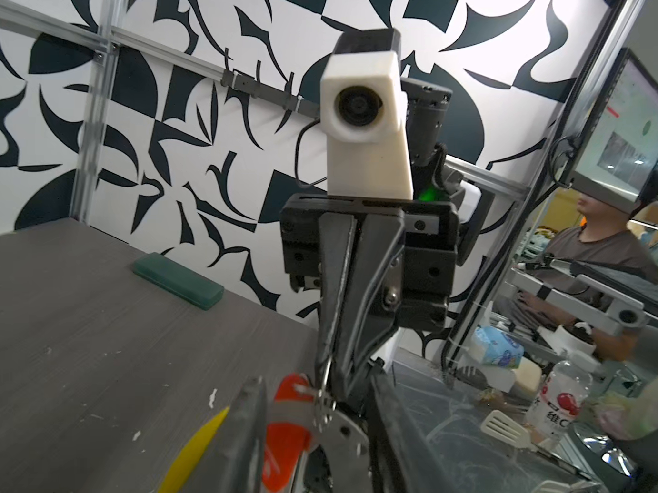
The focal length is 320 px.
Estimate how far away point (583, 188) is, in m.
0.57
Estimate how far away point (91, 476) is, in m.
0.35
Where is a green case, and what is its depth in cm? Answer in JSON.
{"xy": [180, 281], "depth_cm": 69.3}
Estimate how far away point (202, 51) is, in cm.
74.8
